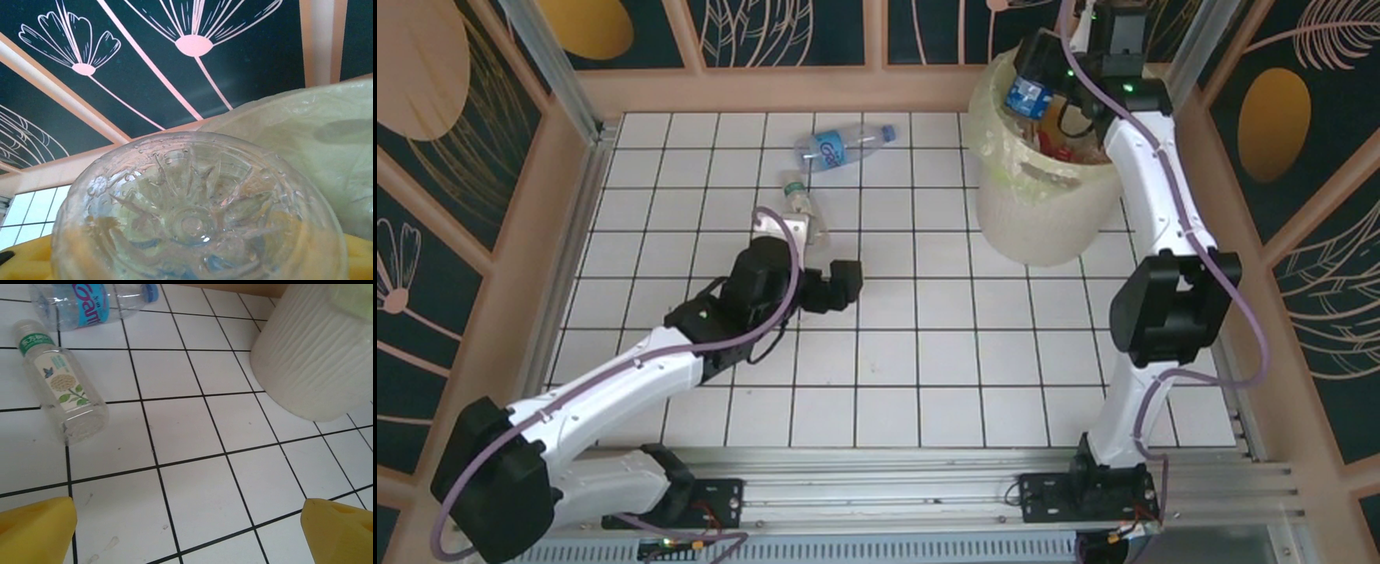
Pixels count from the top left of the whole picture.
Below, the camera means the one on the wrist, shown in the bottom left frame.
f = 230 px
Robot, how far are your fingertips from the pale bin at x=309, y=354?
Options: 0.037 metres | 0.154 metres | 0.075 metres | 0.314 metres
0.314 metres
tool tip to the blue-labelled bottle at x=87, y=298, in tool frame
Options: right 0.136 metres / down 0.088 metres / forward 0.285 metres | right 0.136 metres / up 0.088 metres / forward 0.285 metres | left 0.136 metres / up 0.088 metres / forward 0.285 metres | left 0.136 metres / down 0.088 metres / forward 0.285 metres
left 0.136 metres / up 0.088 metres / forward 0.285 metres
If I want the fingers aimed exactly at the green-capped bottle at x=61, y=389, how do I shift them without going forward?
Options: right 0.130 metres / up 0.001 metres | left 0.130 metres / up 0.001 metres
left 0.130 metres / up 0.001 metres
How far in front of the tool tip does the green-capped bottle at x=61, y=389 sit along the tool axis, ignoring sideways offset?
Options: 0.158 metres | 0.425 metres | 0.259 metres | 0.097 metres
0.158 metres
